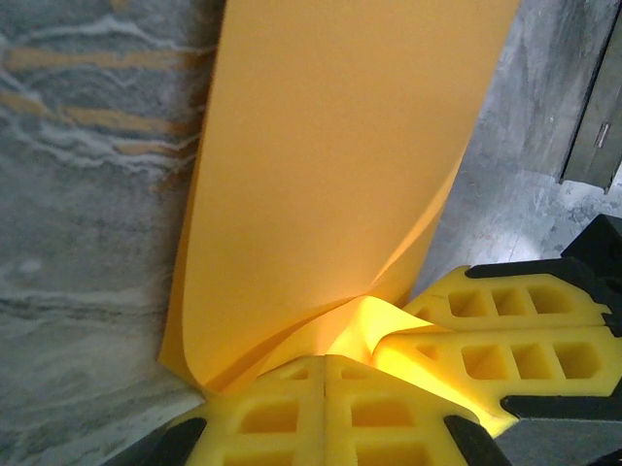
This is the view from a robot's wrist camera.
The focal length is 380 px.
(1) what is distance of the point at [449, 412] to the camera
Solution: 6.3 cm.
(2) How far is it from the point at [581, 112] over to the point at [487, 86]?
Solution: 30.2 cm.
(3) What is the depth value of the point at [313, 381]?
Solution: 7.6 cm.
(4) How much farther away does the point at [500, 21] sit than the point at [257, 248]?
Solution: 4.9 cm.
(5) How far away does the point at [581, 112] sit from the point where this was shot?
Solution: 34.8 cm.
